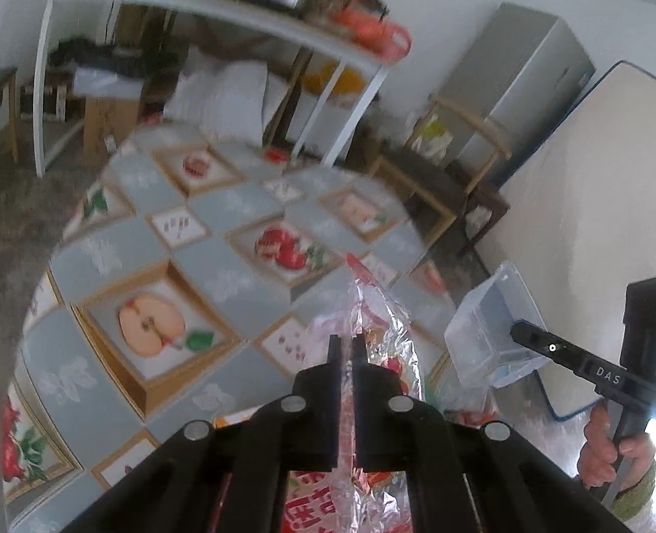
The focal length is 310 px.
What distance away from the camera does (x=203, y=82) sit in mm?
1003

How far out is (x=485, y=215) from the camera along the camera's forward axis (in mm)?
1492

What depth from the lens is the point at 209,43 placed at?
1.28 meters

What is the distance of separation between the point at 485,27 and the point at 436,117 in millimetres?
871

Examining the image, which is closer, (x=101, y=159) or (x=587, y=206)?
(x=101, y=159)

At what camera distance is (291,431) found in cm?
7.4

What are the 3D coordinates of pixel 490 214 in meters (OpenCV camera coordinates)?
(0.866, -0.285, 1.489)

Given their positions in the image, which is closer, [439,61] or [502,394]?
[502,394]

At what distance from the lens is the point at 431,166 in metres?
1.30

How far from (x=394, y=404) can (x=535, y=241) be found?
6.110 feet

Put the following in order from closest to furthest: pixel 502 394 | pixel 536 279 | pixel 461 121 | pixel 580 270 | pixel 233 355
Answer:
pixel 233 355 < pixel 502 394 < pixel 580 270 < pixel 536 279 < pixel 461 121

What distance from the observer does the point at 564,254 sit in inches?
52.14

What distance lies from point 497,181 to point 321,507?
7.146 ft

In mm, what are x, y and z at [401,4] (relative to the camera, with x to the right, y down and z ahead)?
(448, -1737, 1461)

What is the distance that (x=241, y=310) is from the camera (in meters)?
0.33

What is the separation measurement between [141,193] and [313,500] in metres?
0.41

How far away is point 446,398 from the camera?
0.36m

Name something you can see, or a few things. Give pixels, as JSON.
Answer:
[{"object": "snack bag", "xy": [377, 311]}]
